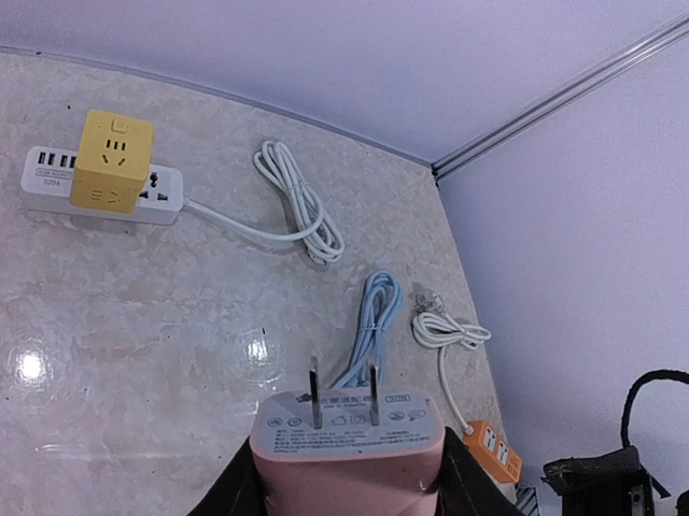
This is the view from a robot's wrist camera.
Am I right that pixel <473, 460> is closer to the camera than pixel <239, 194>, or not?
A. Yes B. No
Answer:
A.
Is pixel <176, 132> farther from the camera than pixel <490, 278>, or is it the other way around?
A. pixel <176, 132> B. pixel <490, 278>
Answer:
B.
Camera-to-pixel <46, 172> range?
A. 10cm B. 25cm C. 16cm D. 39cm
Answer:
B.
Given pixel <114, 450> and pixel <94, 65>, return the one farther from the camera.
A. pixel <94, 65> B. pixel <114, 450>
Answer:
A.
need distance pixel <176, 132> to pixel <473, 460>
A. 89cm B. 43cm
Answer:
B.
